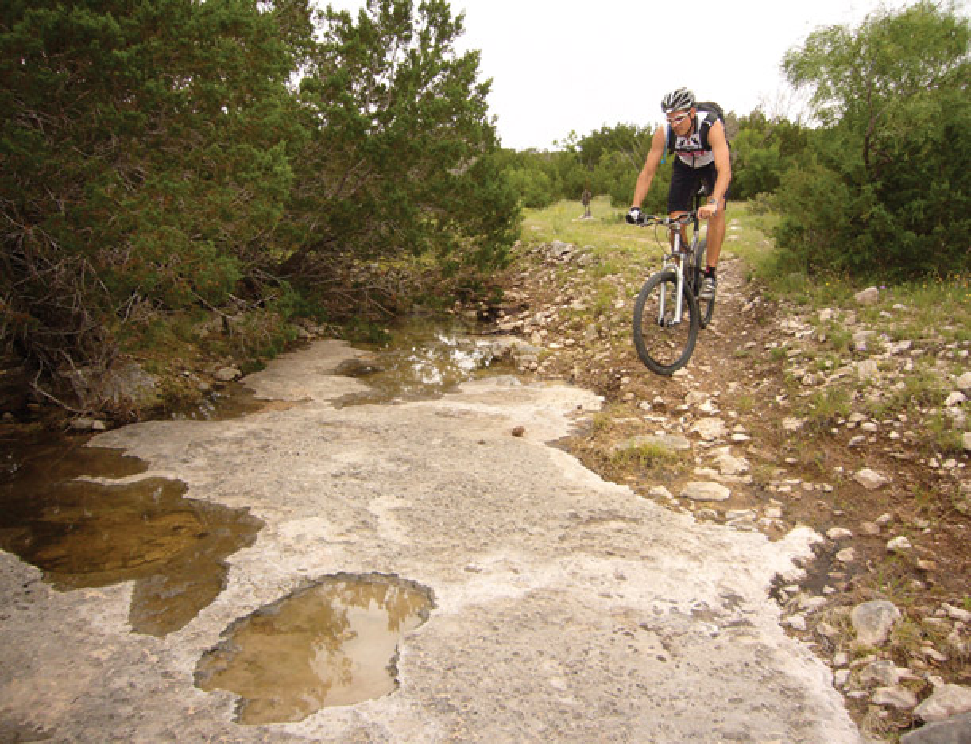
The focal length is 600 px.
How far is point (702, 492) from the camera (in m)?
3.734
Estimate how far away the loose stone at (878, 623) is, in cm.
249.0
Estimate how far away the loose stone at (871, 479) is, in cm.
362.9
